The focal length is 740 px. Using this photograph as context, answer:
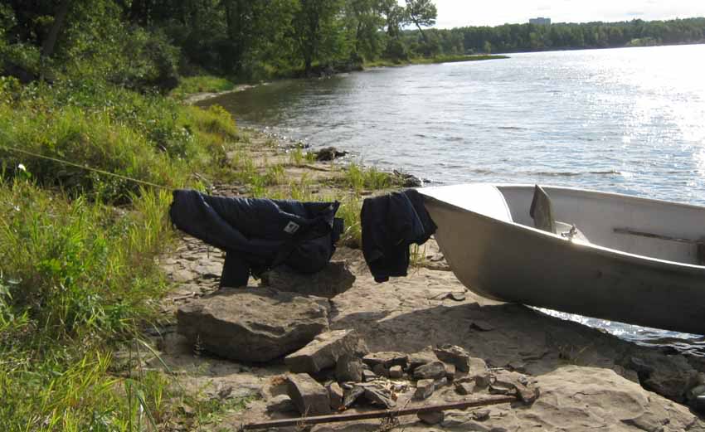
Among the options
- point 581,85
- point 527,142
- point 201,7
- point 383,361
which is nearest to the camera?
point 383,361

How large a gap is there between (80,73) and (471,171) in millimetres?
10753

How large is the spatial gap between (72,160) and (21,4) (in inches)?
587

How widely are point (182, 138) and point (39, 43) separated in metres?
12.1

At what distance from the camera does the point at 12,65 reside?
17375mm

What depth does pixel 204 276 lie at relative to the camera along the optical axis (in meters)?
6.51

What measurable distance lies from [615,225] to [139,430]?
18.1 feet

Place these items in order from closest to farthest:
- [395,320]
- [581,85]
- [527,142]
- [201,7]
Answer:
[395,320] < [527,142] < [581,85] < [201,7]

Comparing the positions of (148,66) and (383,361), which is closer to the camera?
(383,361)

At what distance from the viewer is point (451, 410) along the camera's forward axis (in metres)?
4.00

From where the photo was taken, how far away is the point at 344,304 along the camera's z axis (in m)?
6.12

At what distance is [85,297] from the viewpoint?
459 cm

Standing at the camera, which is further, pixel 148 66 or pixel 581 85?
pixel 581 85

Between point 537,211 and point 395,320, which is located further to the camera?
point 537,211

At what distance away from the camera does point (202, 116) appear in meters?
18.8

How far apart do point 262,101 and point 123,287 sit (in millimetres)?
29645

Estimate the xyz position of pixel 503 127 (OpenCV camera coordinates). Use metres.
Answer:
(4.52, -2.66, 22.30)

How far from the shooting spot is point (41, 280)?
455 centimetres

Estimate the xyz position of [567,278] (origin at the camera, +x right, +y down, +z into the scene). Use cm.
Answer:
(170, 49, 586)

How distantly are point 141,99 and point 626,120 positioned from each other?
50.1ft

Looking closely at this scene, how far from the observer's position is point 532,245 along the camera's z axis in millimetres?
5867

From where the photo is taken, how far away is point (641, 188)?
13617 mm

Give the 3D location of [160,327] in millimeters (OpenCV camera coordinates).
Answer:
(-1353, 783, 5238)
